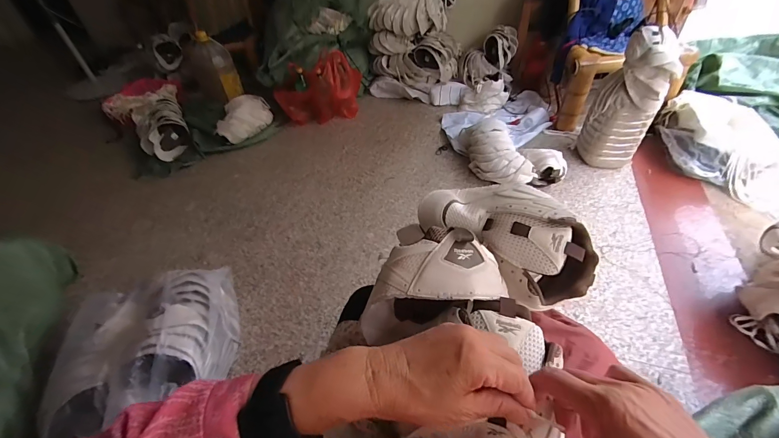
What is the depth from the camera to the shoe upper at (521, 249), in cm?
43.0
